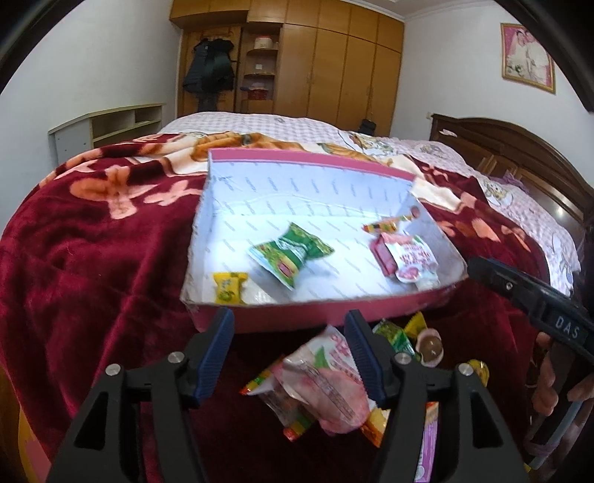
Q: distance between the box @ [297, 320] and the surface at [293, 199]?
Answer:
6.6 inches.
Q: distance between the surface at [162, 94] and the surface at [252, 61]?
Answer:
50.5 inches.
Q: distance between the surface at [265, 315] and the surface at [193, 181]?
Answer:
11.1 inches.
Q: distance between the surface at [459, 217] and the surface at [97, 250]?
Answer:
26.2 inches.
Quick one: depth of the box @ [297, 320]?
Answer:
6.4 inches.
